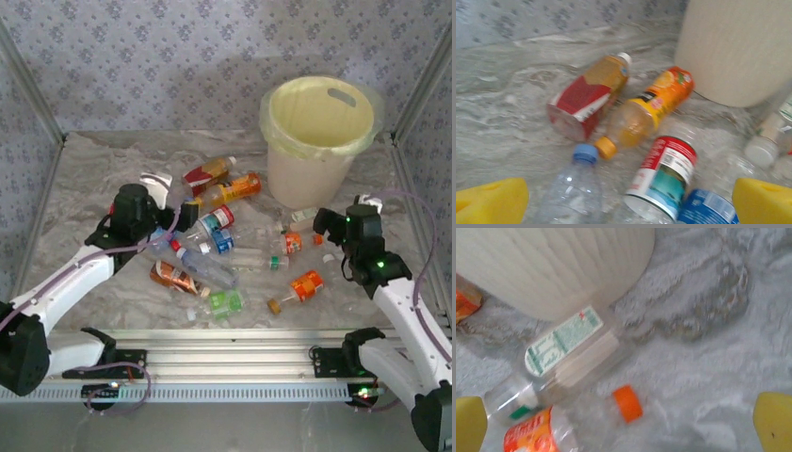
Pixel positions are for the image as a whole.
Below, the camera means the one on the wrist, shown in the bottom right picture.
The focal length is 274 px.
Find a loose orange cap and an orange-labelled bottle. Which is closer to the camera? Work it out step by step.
Loose orange cap: at (628, 403), depth ≈ 23.0 cm
Orange-labelled bottle: at (536, 451), depth ≈ 20.8 cm
Compare the depths: 20.8 < 23.0
Closer to the camera: orange-labelled bottle
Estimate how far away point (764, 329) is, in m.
0.26
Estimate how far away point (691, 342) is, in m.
0.27
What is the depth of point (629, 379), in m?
0.27
